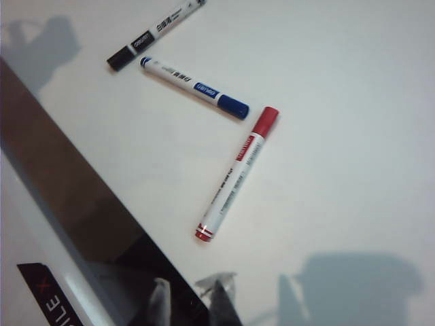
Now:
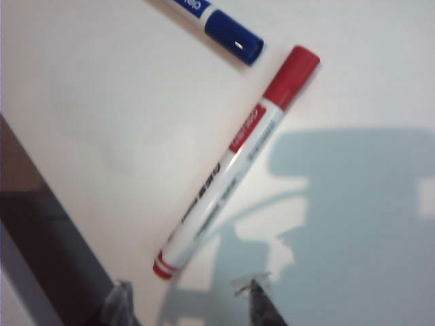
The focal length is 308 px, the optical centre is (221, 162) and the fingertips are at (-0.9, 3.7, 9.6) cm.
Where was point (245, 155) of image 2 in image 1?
[245, 162]
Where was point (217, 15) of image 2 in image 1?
[224, 97]
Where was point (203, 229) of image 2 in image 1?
[225, 207]
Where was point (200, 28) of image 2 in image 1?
[213, 103]
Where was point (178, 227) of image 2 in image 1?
[210, 207]
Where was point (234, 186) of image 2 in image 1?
[242, 179]
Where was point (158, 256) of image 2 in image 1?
[199, 226]
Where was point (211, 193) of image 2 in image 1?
[228, 185]
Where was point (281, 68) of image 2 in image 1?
[259, 117]
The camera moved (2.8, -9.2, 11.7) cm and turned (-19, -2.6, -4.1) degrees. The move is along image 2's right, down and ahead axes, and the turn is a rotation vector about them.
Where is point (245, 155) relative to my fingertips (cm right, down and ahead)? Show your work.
Match in image 1: (245, 162)
Lens distortion: small
Without the rotation = (245, 162) rotated by (19, 2.6, 4.1) degrees = (265, 58)
Disparity in y = 58 − 155 = -97 px
Pixels from centre = 58 − 162 = -104 px
Depth = (focal length × move down − pixels from centre × move ahead) / disparity = (308 × (-9.2) − (-104) × 11.7) / (-97) = (-2833.6 − (-1216.8)) / (-97) = -1616.8 / (-97) = 16.7 cm
Right of the camera = (x − centre x) × depth / focal length = (245 − 221) × 16.7 / 308 = 1.3 cm
Down from the camera = (y − centre y) × depth / focal length = (155 − 162) × 16.7 / 308 = -0.4 cm
From the fingertips = (right, down, depth) − fingertips = (1.3, -0.4, 16.7) − (-0.9, 3.7, 9.6) = (2.2, -4.1, 7.1) cm
Between the fingers? no
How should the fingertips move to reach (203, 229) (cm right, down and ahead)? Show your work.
Match in image 1: (225, 207)
Lens distortion: small
Without the rotation = (225, 207) rotated by (19, 2.6, 4.1) degrees = (240, 105)
Disparity in y = 105 − 229 = -124 px
Pixels from centre = 105 − 162 = -57 px
Depth = (focal length × move down − pixels from centre × move ahead) / disparity = (308 × (-9.2) − (-57) × 11.7) / (-124) = (-2833.6 − (-666.9)) / (-124) = -2166.7 / (-124) = 17.5 cm
Right of the camera = (x − centre x) × depth / focal length = (203 − 221) × 17.5 / 308 = -1.0 cm
Down from the camera = (y − centre y) × depth / focal length = (229 − 162) × 17.5 / 308 = 3.8 cm
From the fingertips = (right, down, depth) − fingertips = (-1.0, 3.8, 17.5) − (-0.9, 3.7, 9.6) = (-0.1, 0.1, 7.9) cm
Between the fingers? no
